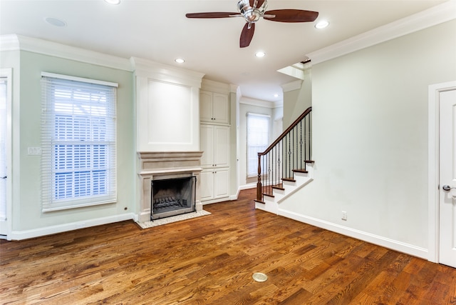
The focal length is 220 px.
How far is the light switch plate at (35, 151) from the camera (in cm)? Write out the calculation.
Edges: (27, 151), (41, 151)
True span ≈ 20.6 cm
Apparent span = 41 - 27 = 14 px
Depth = focal length * true span / apparent span = 220 * 20.6 / 14 = 323.7 cm
